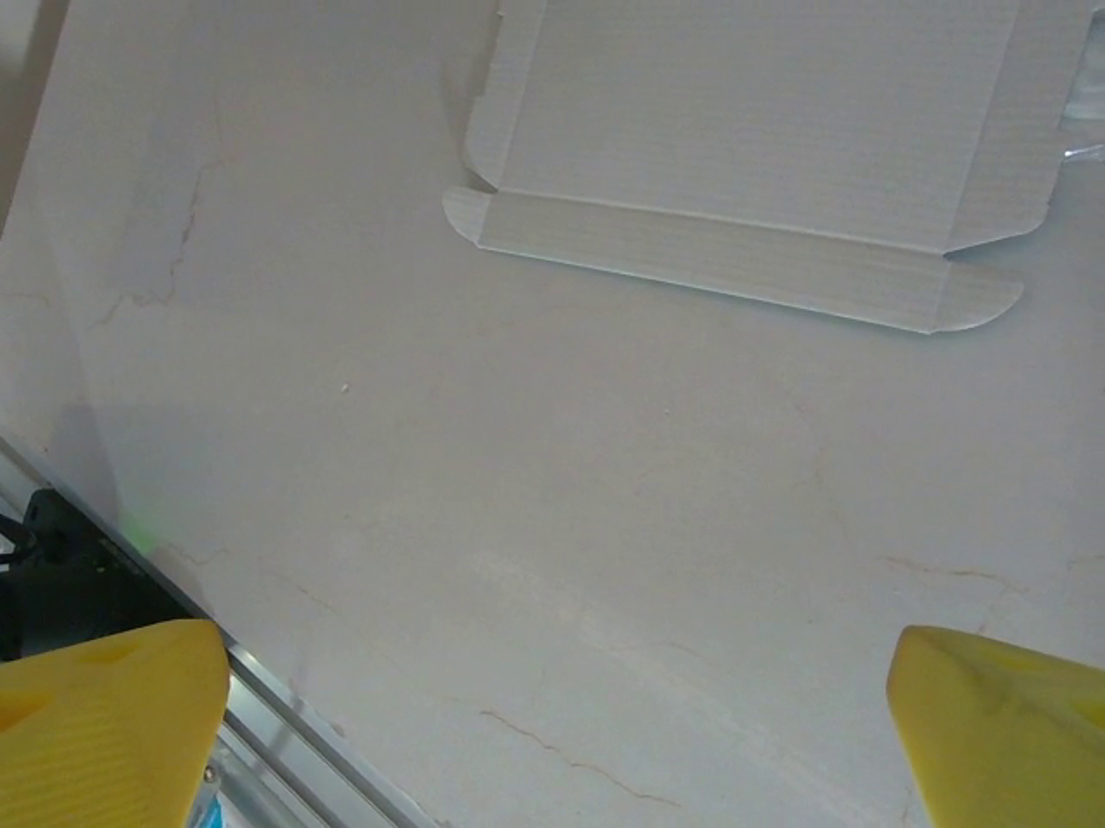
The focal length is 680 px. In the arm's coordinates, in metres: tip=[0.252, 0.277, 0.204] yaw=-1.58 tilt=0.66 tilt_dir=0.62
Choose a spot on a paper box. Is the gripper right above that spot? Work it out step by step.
Paper box: pixel (743, 157)
Spot straight below the gripper: (756, 526)
Gap right in the picture: about -0.004 m
Gap up in the picture: about 0.147 m
Picture right, in the arm's axes = (cos(yaw), sin(yaw)) = (cos(-1.58), sin(-1.58)) = (-0.009, -1.000)
Picture up, in the arm's axes = (-sin(yaw), cos(yaw)) = (1.000, -0.009)
Move = gap right * picture right + gap up * picture up = -0.004 * (-0.009, -1.000) + 0.147 * (1.000, -0.009) = (0.147, 0.003) m
Goal = tip + move = (0.252, 0.277) + (0.147, 0.003) = (0.399, 0.280) m
Distance to move = sqrt(0.147^2 + 0.003^2) = 0.147 m
Lined up (within 0.02 m)? 0.147 >= 0.02, so no
